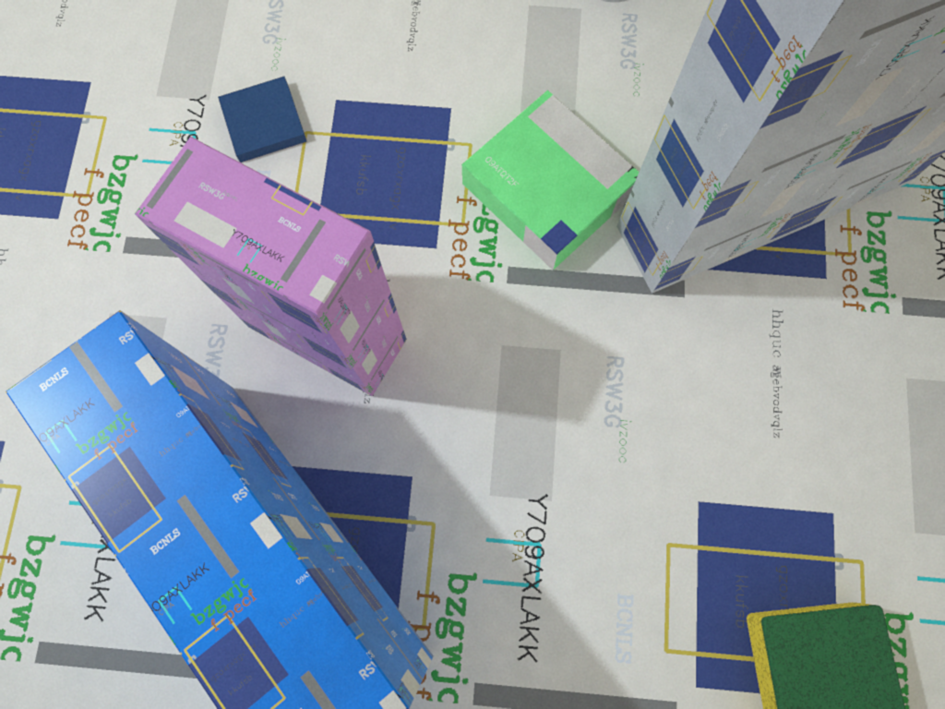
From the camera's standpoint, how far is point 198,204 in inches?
12.93

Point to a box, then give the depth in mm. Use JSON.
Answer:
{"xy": [549, 179], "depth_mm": 485}

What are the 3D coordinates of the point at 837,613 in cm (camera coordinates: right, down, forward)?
(19.6, 13.9, 41.6)

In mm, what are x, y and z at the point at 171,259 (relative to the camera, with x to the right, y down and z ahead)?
(-196, -62, 504)

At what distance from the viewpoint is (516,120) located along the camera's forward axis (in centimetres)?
49.5

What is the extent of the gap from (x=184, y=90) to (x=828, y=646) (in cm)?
52.9

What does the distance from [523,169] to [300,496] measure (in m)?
0.240

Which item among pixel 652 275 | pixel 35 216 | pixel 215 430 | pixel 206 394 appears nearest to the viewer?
pixel 215 430

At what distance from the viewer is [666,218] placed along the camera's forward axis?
0.424 m

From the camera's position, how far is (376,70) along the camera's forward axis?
1.765ft

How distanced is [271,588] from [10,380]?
0.290 metres

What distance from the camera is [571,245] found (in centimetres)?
48.3

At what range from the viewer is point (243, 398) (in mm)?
480

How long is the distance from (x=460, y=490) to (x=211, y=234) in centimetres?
21.8

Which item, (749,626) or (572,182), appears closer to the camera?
(749,626)

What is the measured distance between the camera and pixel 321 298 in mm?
317

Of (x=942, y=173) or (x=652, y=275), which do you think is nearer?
(x=652, y=275)

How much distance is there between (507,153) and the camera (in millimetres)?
489
